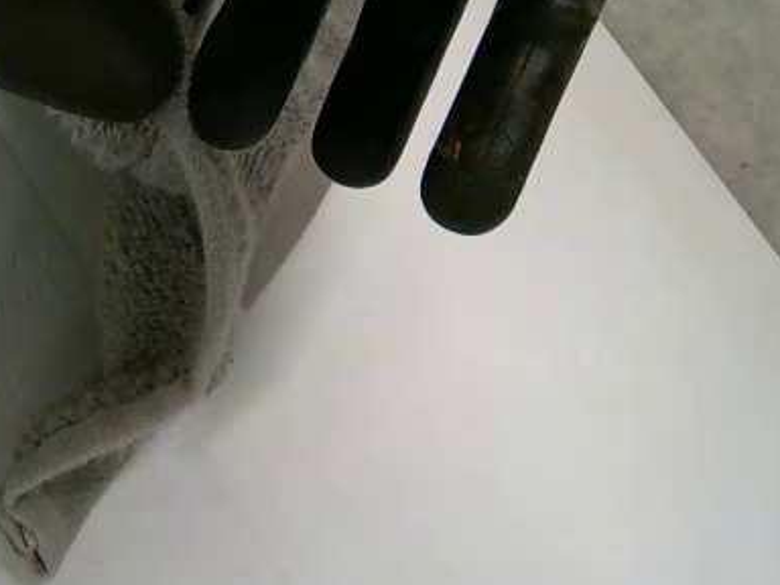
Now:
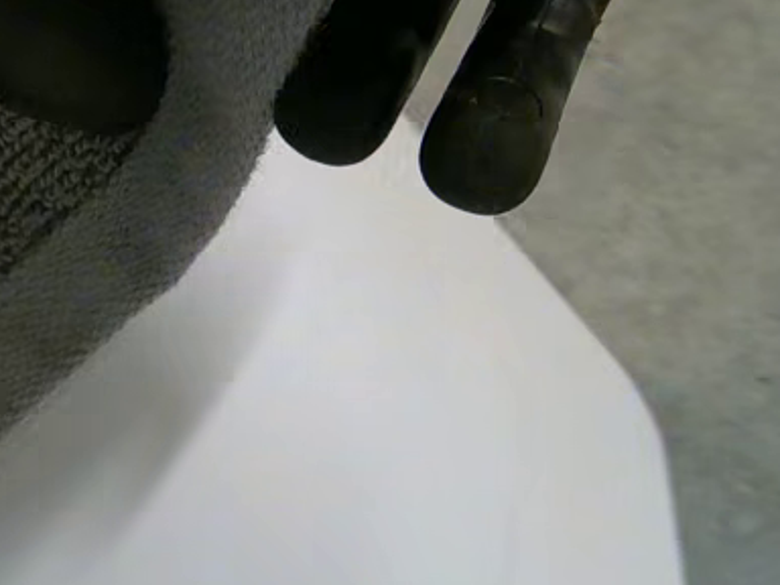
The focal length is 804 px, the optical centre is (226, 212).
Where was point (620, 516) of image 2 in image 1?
out of view
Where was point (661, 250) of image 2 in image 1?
out of view
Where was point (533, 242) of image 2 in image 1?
out of view
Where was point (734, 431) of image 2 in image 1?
out of view
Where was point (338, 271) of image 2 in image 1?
[681, 302]
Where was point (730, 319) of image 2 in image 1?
out of view
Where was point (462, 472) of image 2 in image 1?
out of view
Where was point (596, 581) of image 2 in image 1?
out of view
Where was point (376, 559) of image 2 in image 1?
[732, 529]
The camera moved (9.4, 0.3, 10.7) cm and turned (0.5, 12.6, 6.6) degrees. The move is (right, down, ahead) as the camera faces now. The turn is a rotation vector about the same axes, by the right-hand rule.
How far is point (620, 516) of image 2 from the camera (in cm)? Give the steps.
Same point in image 1: out of view, so can't triangulate
Depth ~ 39.1 cm
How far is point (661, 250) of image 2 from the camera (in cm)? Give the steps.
Same point in image 1: out of view, so can't triangulate
Depth ~ 51.7 cm
